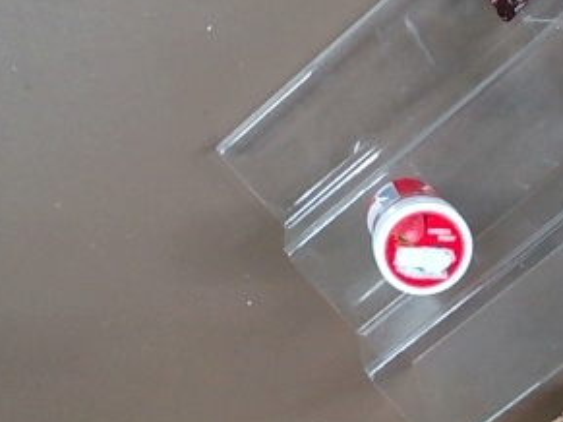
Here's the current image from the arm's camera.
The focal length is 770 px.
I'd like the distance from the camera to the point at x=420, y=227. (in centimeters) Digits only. 37.9
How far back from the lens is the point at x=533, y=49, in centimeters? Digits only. 55.1
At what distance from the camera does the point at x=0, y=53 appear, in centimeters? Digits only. 57.2
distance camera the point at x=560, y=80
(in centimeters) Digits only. 55.7
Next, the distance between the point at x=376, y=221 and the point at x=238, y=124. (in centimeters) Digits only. 20.1
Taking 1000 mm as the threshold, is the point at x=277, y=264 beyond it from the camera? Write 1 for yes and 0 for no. 0
